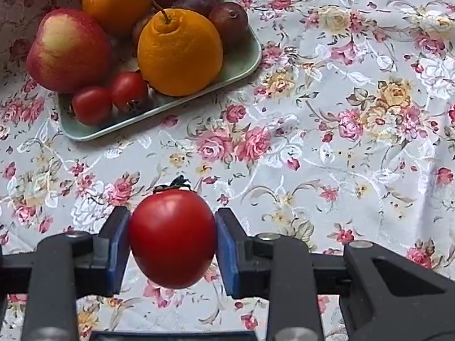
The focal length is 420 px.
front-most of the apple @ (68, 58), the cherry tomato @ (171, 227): the cherry tomato
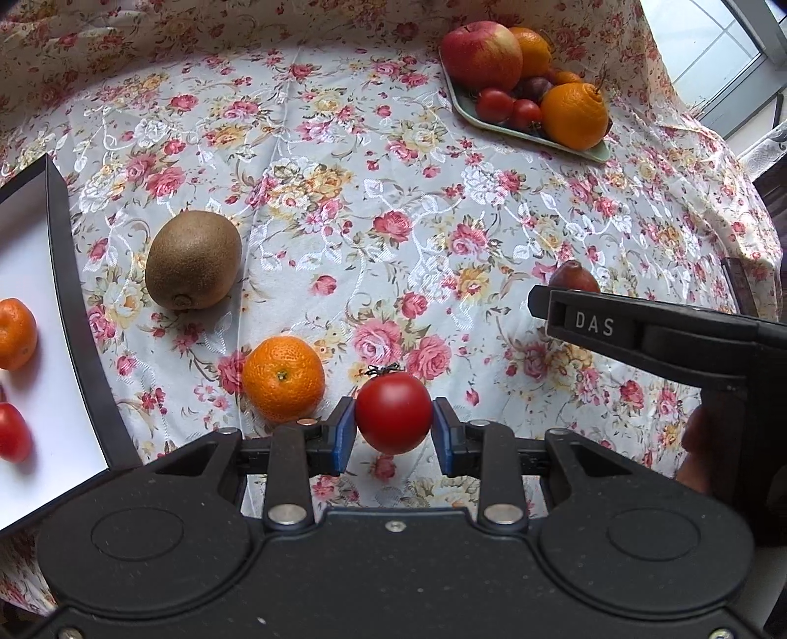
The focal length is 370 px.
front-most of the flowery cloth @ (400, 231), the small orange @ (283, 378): the small orange
